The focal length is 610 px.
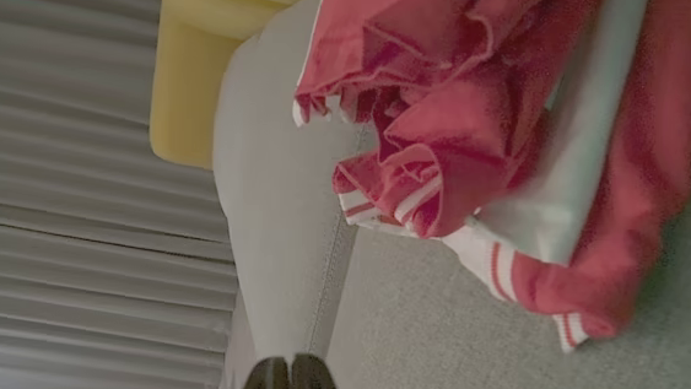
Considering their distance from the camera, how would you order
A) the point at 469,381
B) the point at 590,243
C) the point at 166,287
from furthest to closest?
the point at 166,287 → the point at 469,381 → the point at 590,243

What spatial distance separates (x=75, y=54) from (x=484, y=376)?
3.716 meters

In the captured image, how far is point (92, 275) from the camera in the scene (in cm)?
366.8

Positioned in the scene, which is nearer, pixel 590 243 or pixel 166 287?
pixel 590 243

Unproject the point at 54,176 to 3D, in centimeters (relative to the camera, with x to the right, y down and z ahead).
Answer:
(-172.4, -12.1, 353.6)

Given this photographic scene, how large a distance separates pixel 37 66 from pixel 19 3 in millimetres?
329

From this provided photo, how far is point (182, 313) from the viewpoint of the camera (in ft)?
12.546

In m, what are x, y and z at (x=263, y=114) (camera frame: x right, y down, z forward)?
(-0.147, -0.137, 1.109)

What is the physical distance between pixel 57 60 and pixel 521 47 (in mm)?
3749

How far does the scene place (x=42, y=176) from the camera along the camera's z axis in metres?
3.521

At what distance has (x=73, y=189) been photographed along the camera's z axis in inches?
140.68

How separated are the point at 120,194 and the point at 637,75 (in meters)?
3.756

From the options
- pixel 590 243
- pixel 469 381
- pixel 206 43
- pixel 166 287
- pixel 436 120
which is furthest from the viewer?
pixel 166 287

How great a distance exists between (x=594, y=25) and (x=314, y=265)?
492mm

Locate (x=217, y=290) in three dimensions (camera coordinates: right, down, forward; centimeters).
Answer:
(-82.9, 61.1, 384.9)

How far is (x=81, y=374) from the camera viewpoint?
12.288 feet

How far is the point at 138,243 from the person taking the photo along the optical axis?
3.699 meters

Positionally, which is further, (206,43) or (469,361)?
(206,43)

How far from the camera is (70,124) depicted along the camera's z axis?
3.518 m

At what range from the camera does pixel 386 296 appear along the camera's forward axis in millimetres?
308

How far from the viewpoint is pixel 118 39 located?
3.518m

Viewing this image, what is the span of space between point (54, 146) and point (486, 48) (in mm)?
3791

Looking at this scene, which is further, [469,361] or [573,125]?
[469,361]
